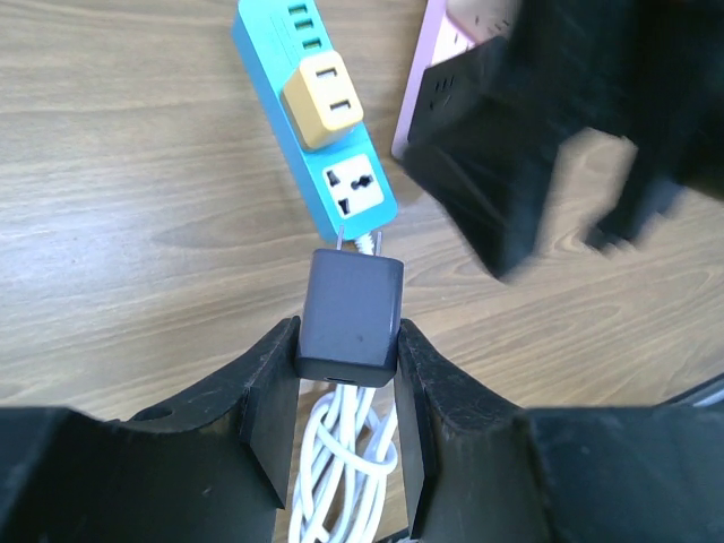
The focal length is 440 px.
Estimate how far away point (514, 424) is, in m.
0.04
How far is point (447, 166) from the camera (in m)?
0.17
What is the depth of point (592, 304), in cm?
41.6
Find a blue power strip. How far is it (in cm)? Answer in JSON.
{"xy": [273, 39], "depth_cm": 26.4}
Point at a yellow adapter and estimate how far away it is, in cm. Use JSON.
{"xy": [320, 101], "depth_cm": 22.9}
